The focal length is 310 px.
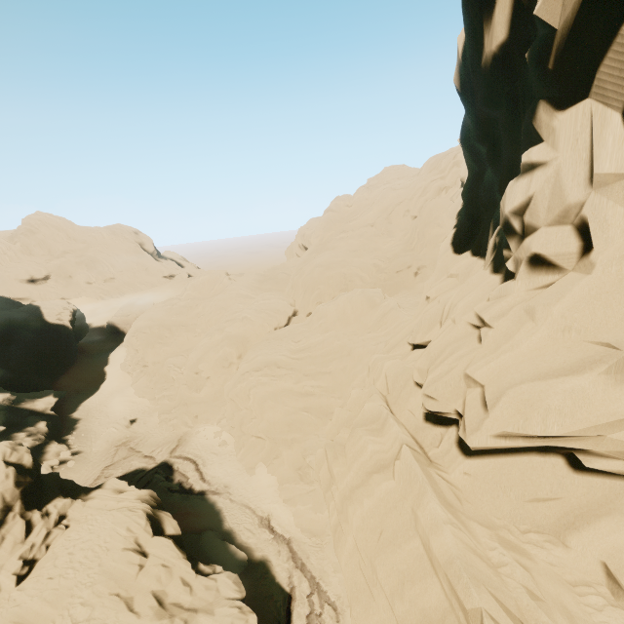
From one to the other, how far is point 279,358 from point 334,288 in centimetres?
1214

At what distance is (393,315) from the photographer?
91.9 feet

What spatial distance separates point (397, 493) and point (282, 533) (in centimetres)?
2077

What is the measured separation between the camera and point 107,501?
2152cm

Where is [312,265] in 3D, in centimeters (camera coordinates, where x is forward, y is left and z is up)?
(3972, -6, 590)

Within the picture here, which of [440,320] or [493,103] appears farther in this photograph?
[440,320]

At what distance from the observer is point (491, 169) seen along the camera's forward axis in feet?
33.6

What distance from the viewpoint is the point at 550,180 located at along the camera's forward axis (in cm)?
590

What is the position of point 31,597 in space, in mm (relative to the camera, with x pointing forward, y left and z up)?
(15250, 13701, -13939)

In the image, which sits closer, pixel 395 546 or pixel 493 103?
pixel 395 546

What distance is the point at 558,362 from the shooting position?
5453mm

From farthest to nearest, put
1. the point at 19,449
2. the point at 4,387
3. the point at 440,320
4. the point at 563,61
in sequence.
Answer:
the point at 4,387 > the point at 19,449 > the point at 440,320 > the point at 563,61

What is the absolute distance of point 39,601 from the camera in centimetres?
1509

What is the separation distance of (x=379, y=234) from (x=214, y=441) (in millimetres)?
31970

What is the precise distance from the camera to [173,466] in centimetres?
3228

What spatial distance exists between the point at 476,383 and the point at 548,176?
4.28m

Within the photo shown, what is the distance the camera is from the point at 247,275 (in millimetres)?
54688

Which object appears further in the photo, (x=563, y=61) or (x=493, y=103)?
(x=493, y=103)

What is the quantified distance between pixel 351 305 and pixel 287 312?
31.9 ft

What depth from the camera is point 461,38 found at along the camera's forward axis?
8.70 metres

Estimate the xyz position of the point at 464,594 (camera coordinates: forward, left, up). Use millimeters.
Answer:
(5270, -2577, -4767)

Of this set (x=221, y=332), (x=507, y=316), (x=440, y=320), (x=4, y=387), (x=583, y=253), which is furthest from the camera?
(x=4, y=387)

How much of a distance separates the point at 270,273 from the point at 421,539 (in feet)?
153
